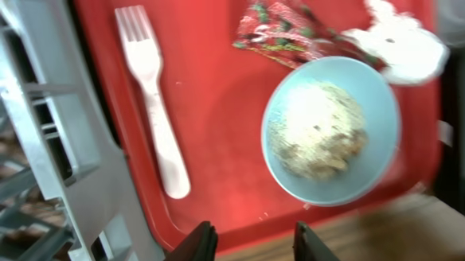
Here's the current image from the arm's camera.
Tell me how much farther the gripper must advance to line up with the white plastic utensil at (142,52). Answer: Around 145 millimeters.
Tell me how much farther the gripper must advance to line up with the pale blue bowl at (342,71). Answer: Around 150 millimeters.
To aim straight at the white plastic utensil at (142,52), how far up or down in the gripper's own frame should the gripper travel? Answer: 47 millimeters up.
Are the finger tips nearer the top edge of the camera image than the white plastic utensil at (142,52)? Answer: No.
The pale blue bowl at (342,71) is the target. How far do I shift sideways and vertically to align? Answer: 74 millimeters to the right / 32 millimeters up.
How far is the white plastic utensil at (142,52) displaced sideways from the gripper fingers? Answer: 90 millimeters to the left.
